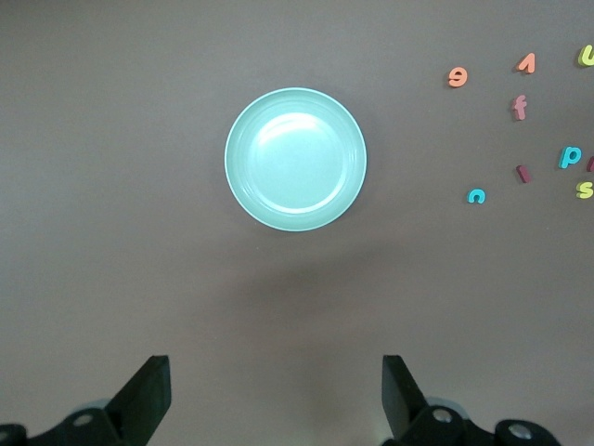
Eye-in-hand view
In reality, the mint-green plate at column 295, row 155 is 19.6 cm wide.
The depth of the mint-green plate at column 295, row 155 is 51.5 cm.
